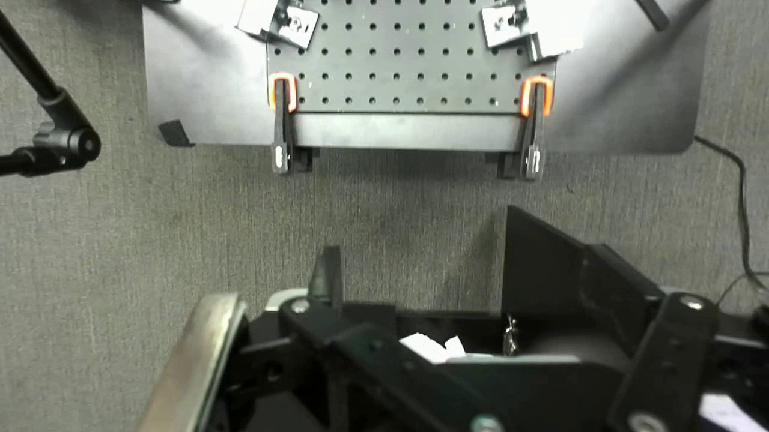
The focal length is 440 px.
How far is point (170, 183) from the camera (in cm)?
128.0
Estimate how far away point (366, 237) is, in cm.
128.3
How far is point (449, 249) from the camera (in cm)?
127.6
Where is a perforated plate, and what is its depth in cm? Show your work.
Pixel: (399, 57)
Edges: (267, 57), (527, 57)
Size in pixels = 527 - 267 = 260 px
Physical size ~ 27.5 cm
Distance = focal length * physical size / size in pixels = 440 * 27.5 / 260 = 46.5 cm
